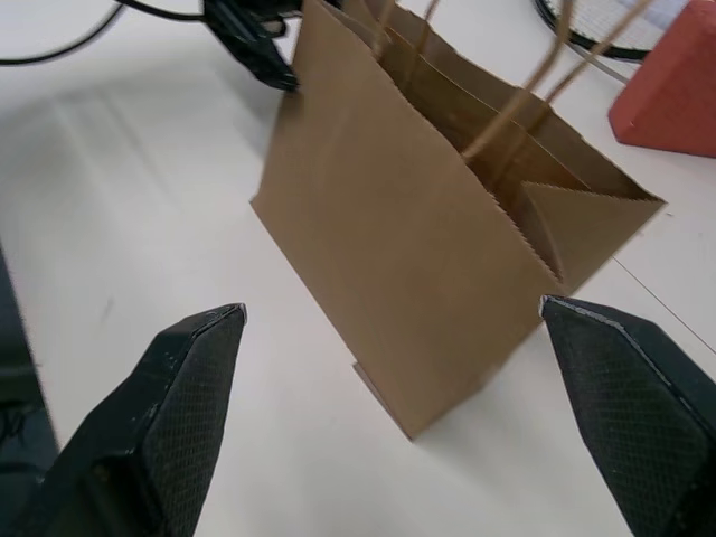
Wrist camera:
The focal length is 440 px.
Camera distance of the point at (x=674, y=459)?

It's about 62 millimetres away.

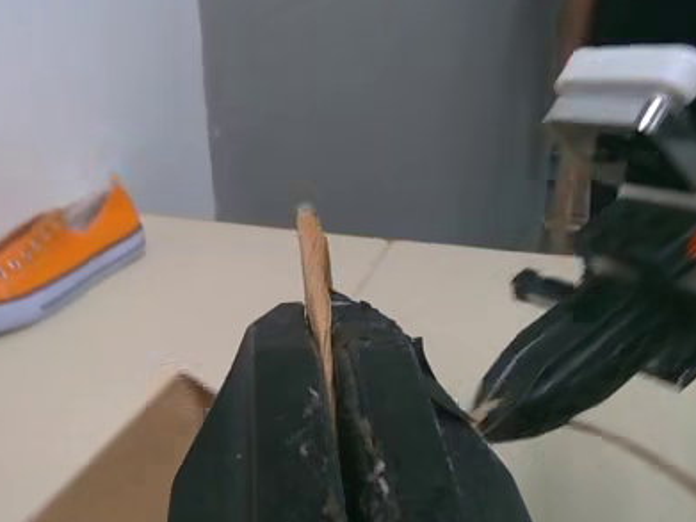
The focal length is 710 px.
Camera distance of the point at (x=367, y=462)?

It's about 61 millimetres away.

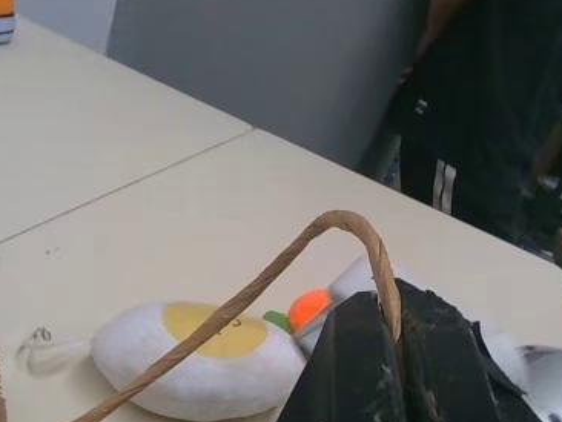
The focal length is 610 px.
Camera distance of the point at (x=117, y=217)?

It's about 427 millimetres away.

